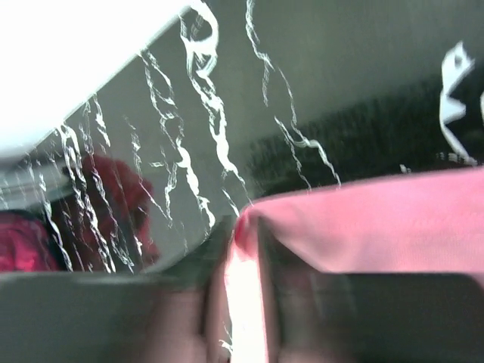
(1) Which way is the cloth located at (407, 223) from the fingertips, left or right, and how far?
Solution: Right by 5.7 centimetres
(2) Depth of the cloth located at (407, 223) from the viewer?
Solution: 10.1 centimetres
